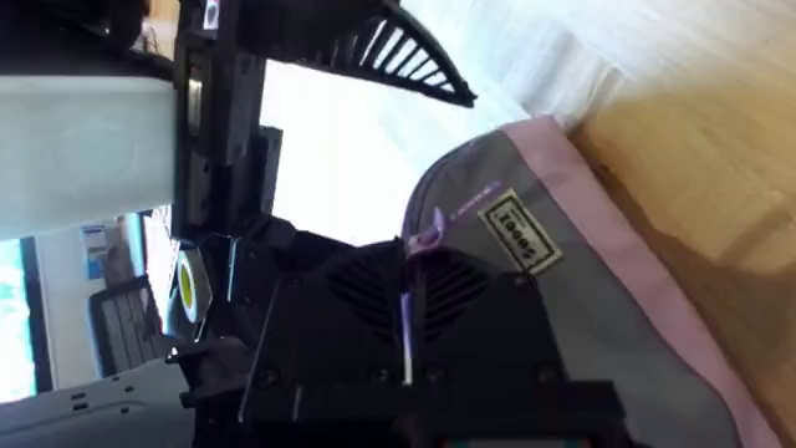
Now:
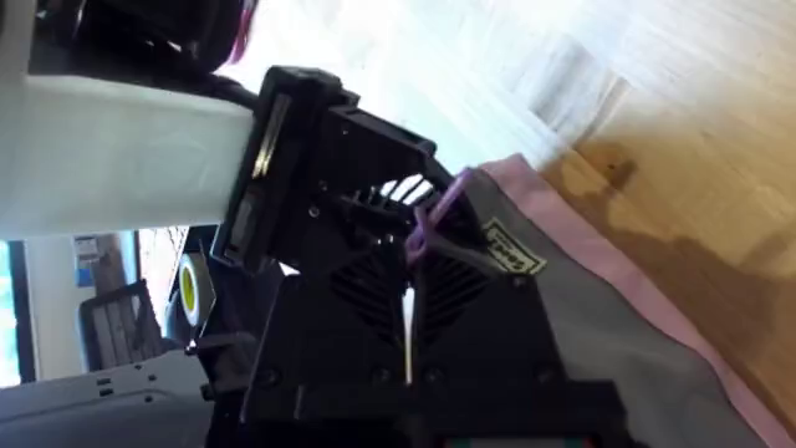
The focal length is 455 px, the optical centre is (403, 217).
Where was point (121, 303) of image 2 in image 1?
[129, 295]
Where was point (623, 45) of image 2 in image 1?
[616, 32]
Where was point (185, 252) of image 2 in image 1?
[182, 248]
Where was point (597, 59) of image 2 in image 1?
[588, 47]
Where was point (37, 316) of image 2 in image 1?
[50, 309]
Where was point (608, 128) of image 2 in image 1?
[600, 124]
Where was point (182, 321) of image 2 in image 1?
[183, 317]
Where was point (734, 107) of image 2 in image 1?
[737, 101]
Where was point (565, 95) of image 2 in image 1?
[554, 87]
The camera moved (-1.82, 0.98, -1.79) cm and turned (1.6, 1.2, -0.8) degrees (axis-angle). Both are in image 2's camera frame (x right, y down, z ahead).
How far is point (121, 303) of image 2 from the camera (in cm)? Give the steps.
In image 1: (129, 295)
Lens distortion: small
Without the rotation = (129, 295) rotated by (-1.6, -1.2, 0.8) degrees = (113, 305)
Shift in x = 113 - 121 = -8 px, too small to triangulate
Depth by eye ≈ 170.4 cm
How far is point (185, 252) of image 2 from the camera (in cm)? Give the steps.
In image 1: (182, 248)
Lens distortion: small
Without the rotation = (182, 248) rotated by (-1.6, -1.2, 0.8) degrees = (169, 258)
Shift in x = 169 - 185 = -16 px
Pixels from centre = 169 - 403 = -234 px
Depth = (focal length * move right - pixels from centre * move ahead) / shift = (455 * (-1.82) - (-234) * (-1.79)) / (-16) = (-828.1 - 418.86) / (-16) = -1246.96 / (-16) = 77.9 cm
